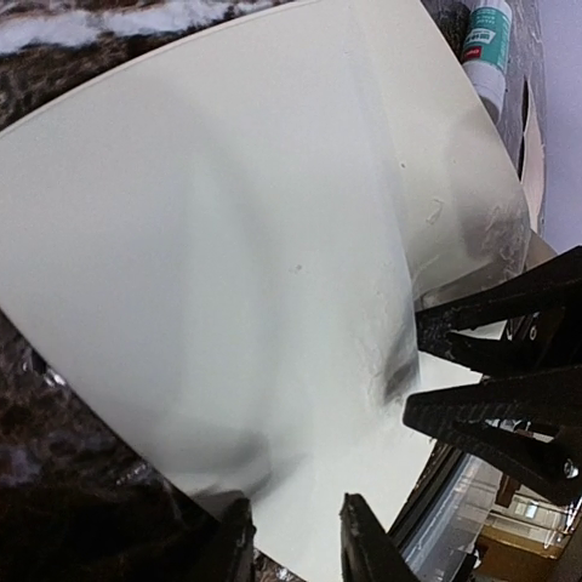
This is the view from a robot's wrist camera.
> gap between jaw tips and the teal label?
approximately 0.202 metres
